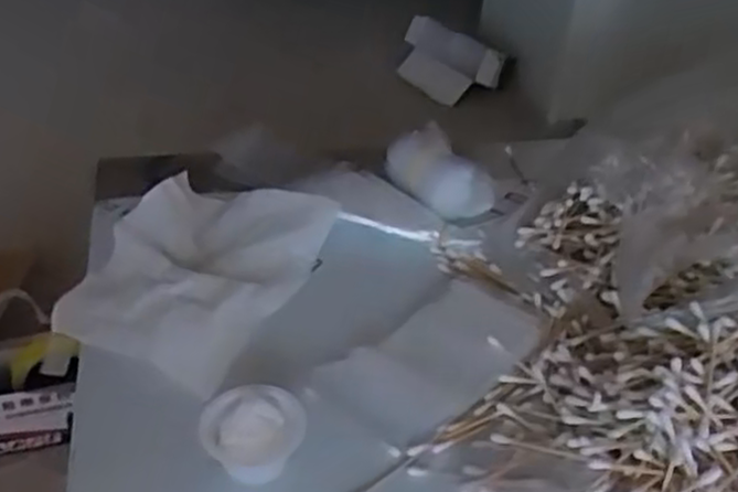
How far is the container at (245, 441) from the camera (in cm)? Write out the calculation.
Endpoints: (198, 433), (305, 433)
Physical size ≈ 5.7 cm
Size in pixels = 305 − 198 = 107 px
Focal length ≈ 840 px
Depth = focal length × physical size / size in pixels = 840 × 5.7 / 107 = 44.7 cm
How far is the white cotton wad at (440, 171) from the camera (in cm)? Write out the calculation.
Endpoints: (399, 137), (482, 215)
Physical size ≈ 8.7 cm
Size in pixels = √((482 − 399)² + (215 − 137)²) = 114 px
Depth = focal length × physical size / size in pixels = 840 × 8.7 / 114 = 64.1 cm
